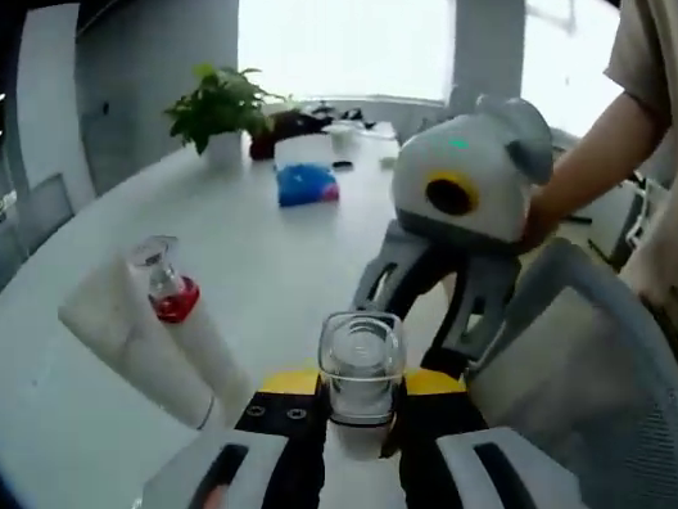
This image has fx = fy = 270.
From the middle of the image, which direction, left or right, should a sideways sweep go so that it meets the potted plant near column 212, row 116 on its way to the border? left
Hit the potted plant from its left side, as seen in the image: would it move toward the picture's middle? yes
